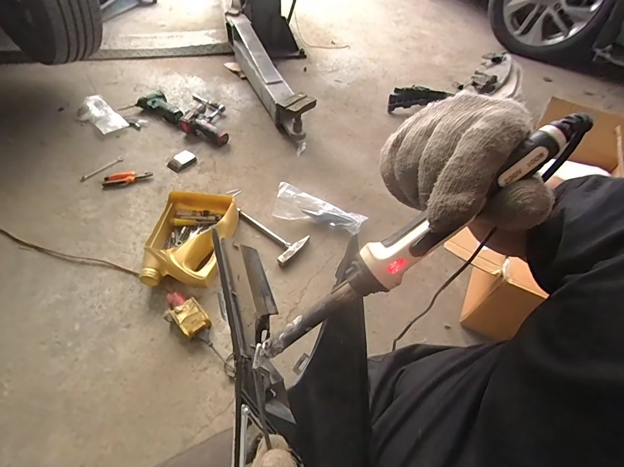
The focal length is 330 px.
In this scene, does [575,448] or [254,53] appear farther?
[254,53]

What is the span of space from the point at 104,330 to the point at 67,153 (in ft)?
2.61

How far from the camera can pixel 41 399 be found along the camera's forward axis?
70.9cm

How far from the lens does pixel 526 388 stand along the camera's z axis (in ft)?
0.77

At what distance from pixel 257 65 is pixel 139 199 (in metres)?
0.77

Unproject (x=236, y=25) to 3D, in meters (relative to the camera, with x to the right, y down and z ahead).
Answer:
(-0.359, -0.986, 1.558)

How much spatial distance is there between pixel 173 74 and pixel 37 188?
85.0 centimetres

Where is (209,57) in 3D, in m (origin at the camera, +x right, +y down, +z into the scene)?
(-0.540, -0.926, 1.722)

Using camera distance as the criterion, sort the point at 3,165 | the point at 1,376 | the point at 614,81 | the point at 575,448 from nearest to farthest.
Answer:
the point at 575,448 → the point at 1,376 → the point at 3,165 → the point at 614,81

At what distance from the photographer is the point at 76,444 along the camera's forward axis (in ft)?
2.18

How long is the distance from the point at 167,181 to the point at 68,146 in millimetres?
469

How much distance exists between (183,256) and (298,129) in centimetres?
66.3

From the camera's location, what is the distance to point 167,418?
0.69m

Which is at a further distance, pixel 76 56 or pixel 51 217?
pixel 76 56

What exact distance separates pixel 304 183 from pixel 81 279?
2.371ft

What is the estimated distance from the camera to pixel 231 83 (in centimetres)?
158.2

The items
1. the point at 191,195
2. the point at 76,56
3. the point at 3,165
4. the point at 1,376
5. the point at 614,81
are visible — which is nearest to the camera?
the point at 1,376

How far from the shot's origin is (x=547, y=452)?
0.21 metres

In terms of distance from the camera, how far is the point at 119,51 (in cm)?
170.8

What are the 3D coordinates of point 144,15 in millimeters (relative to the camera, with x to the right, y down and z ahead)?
(-1017, -1330, 1999)

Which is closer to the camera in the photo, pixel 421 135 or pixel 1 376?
pixel 421 135

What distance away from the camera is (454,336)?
2.839 feet

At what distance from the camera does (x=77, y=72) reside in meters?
1.58
